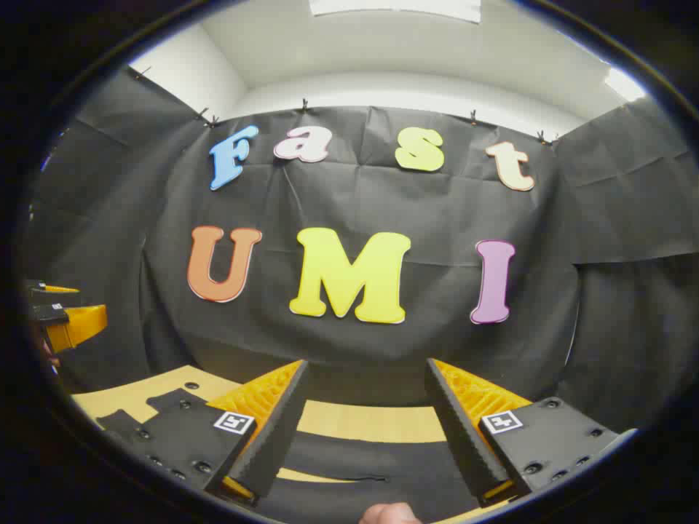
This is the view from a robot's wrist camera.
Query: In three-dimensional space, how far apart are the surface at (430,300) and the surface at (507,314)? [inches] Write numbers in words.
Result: eleven inches
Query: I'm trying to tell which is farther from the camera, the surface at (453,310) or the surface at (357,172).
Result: the surface at (357,172)
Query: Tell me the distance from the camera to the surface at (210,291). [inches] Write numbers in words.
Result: twenty-seven inches
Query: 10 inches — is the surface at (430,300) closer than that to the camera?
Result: no
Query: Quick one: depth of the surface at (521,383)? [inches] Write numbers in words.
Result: twenty-three inches
